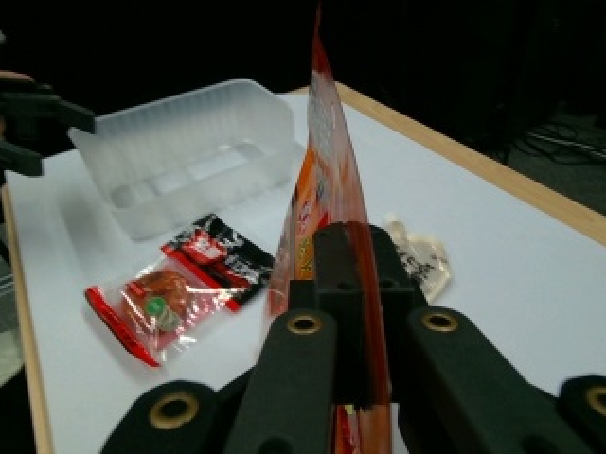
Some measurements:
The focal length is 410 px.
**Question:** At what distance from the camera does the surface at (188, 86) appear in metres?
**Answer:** 1.377

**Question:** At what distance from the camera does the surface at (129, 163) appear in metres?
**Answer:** 0.533

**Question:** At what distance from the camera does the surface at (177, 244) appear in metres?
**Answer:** 0.432

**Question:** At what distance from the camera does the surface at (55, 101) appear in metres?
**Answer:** 0.416

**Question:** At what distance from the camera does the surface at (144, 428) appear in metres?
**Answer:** 0.052

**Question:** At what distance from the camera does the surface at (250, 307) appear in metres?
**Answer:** 0.380

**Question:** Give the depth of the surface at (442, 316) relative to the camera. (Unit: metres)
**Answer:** 0.072

